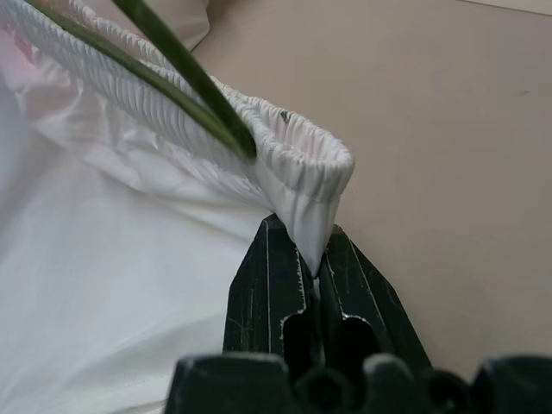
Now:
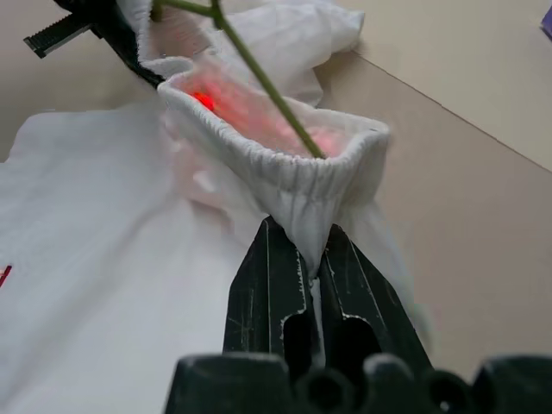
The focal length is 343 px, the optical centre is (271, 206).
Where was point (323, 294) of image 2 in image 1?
on the gripper
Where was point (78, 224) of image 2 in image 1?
out of view
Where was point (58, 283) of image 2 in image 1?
out of view
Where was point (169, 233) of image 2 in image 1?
[75, 196]
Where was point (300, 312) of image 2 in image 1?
on the gripper
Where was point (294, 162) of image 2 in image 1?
moved
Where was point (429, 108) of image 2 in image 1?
out of view
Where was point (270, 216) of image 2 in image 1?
on the gripper
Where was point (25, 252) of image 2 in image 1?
out of view
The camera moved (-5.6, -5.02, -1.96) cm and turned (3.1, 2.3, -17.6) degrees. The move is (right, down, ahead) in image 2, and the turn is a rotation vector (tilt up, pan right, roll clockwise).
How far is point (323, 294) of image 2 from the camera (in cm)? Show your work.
Match in image 1: it moves with the camera, so can't triangulate
Depth by eye ≈ 6.6 cm
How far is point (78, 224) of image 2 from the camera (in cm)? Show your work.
Match in image 1: out of view, so can't triangulate
Depth by eye ≈ 22.4 cm
